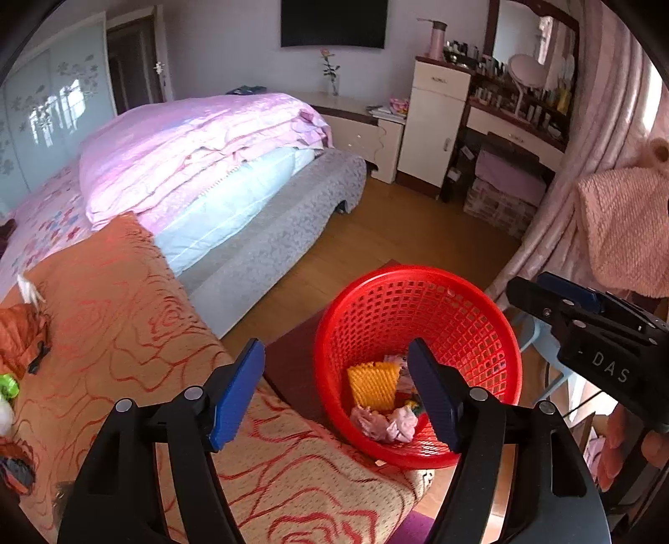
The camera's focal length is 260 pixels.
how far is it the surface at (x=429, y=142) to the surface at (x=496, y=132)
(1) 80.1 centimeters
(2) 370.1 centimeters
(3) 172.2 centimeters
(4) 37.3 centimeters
(4) 37.3 centimeters
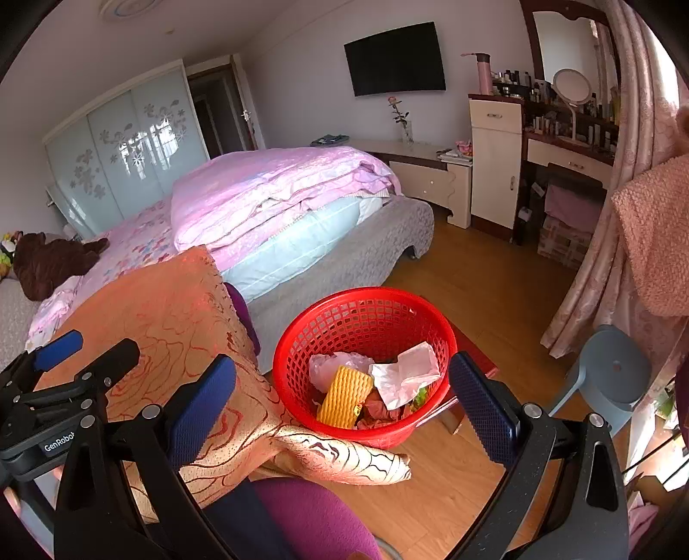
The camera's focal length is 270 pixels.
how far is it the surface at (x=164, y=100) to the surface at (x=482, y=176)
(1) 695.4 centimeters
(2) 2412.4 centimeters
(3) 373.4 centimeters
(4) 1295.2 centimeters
(3) 373.4 centimeters
